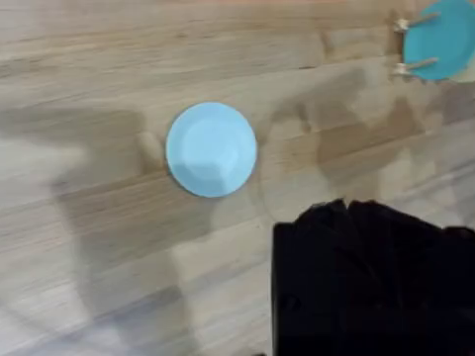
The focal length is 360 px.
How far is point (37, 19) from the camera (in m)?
0.354
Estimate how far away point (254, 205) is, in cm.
47.7
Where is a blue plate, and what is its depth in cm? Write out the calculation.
Position in the image: (211, 139)
Edge pixels: (211, 102), (211, 197)
Size in the image = 197 - 102 = 95 px
Real size ≈ 11.5 cm
Distance from the camera = focal length * real size / size in the image = 360 * 11.5 / 95 = 43.6 cm
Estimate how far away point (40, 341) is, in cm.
36.8
